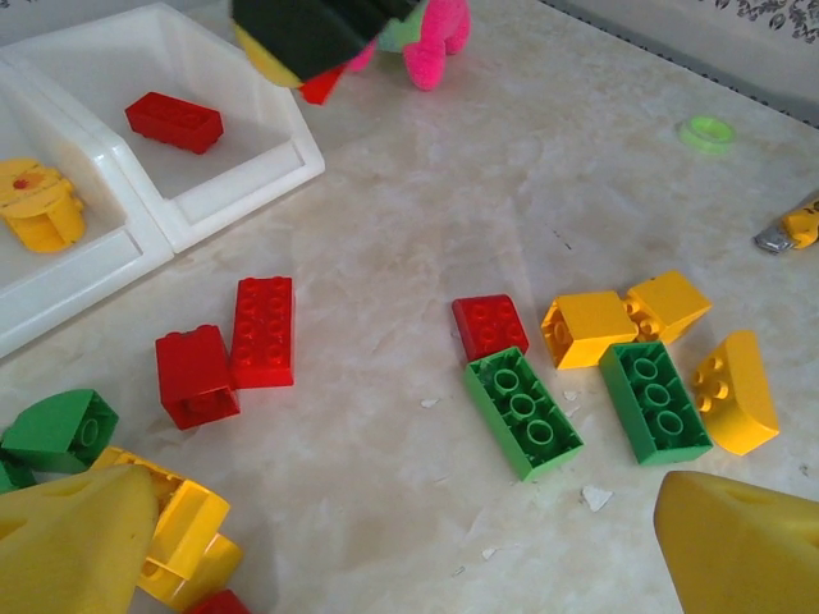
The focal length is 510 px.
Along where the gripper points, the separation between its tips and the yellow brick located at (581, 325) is 0.18 m.
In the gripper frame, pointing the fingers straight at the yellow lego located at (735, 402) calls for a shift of 0.17 m right and 0.08 m down.
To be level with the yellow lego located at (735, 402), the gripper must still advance 0.14 m.
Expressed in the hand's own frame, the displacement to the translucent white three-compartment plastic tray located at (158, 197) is 0.14 m left, 0.00 m up and 0.22 m forward.
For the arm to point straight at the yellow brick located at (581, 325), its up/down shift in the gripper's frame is 0.06 m down.
